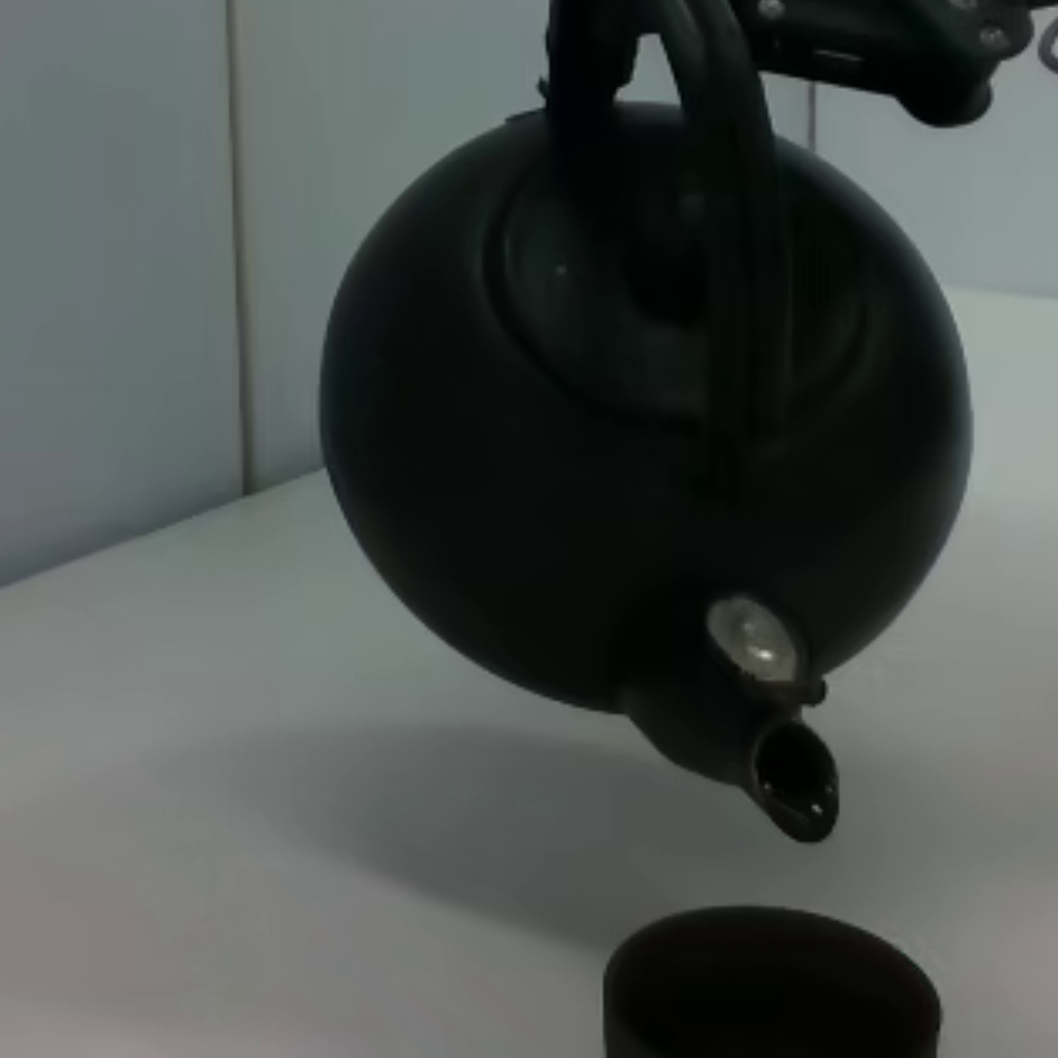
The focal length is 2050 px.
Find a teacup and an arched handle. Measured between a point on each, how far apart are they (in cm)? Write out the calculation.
Teacup: pixel (769, 995), depth ≈ 33.8 cm
Arched handle: pixel (719, 129), depth ≈ 33.1 cm
Offset across the image ≈ 14.2 cm
Depth offset = 33.8 - 33.1 = 0.7 cm
Total distance = √(offset across the image² + depth offset²) = √(14.2² + 0.7²) = 14.2 cm
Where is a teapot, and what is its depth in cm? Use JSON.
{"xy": [625, 453], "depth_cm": 34.5}
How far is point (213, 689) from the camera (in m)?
0.511
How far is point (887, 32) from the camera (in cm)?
35.7
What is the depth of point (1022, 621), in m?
0.534
